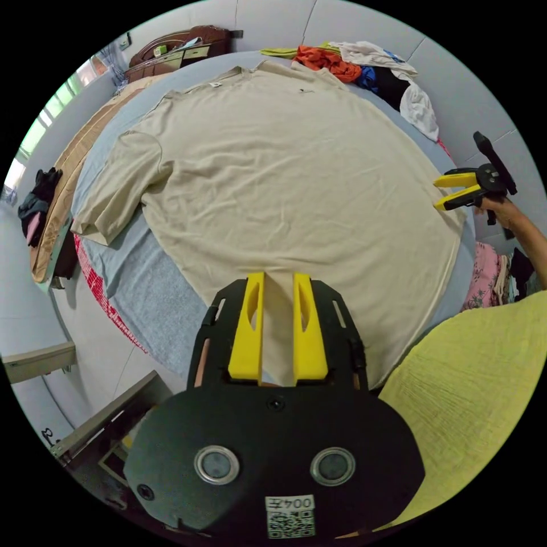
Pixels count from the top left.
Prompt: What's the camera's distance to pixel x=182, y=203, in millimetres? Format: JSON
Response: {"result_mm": 200}

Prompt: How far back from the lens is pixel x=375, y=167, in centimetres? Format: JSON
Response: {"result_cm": 23.9}

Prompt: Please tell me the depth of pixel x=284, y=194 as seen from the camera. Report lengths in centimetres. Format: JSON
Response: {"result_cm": 21.6}

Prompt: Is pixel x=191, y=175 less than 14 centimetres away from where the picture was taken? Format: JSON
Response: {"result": false}

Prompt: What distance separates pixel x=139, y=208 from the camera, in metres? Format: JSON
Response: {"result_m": 0.194}

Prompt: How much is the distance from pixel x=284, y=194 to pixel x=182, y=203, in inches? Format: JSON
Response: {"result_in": 6.0}

